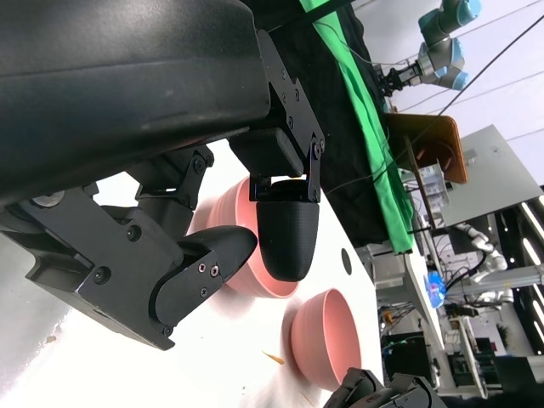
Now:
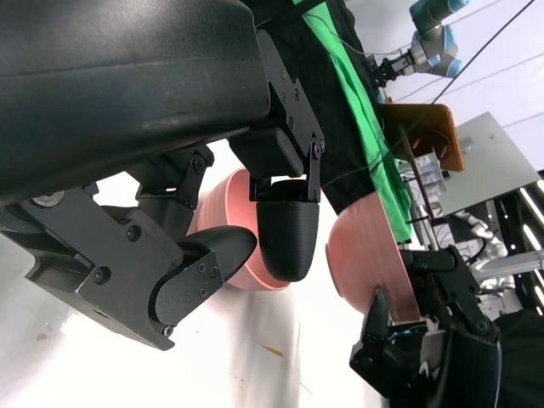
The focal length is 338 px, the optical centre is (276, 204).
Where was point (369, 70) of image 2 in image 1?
[375, 80]
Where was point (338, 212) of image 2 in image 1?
[341, 220]
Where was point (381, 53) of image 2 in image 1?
[388, 62]
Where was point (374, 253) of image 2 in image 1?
moved
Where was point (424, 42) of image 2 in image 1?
[432, 53]
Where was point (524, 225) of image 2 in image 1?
[524, 239]
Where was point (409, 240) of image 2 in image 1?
[410, 251]
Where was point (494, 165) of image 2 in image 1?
[497, 178]
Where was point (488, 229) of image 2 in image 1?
[488, 241]
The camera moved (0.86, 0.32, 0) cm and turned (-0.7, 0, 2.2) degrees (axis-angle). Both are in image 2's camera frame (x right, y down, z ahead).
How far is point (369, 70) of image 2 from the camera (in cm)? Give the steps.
In image 1: (375, 80)
Lens distortion: small
Corrected for the turn = (375, 80) rotated by (0.7, 0, -2.2) degrees = (371, 72)
Disparity in x = 371 − 369 = 2 px, too small to triangulate
Depth ≈ 137.0 cm
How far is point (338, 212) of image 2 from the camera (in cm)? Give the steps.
In image 1: (341, 220)
Lens distortion: small
Corrected for the turn = (341, 220) rotated by (0.7, 0, -2.2) degrees = (341, 213)
Disparity in x = 341 − 338 = 3 px, too small to triangulate
Depth ≈ 113.3 cm
